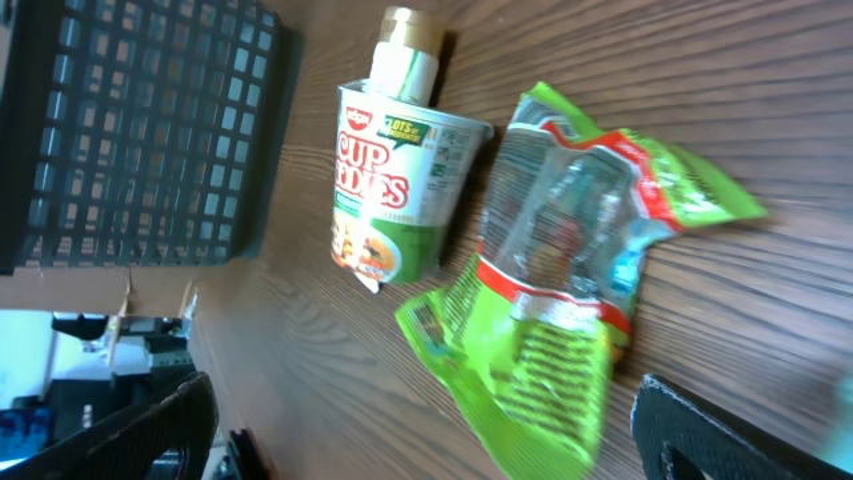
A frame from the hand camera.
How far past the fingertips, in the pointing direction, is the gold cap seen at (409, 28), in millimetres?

264mm

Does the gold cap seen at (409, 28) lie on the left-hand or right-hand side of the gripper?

left

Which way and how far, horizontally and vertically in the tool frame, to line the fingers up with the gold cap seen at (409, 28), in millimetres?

11mm to the left; 79mm up

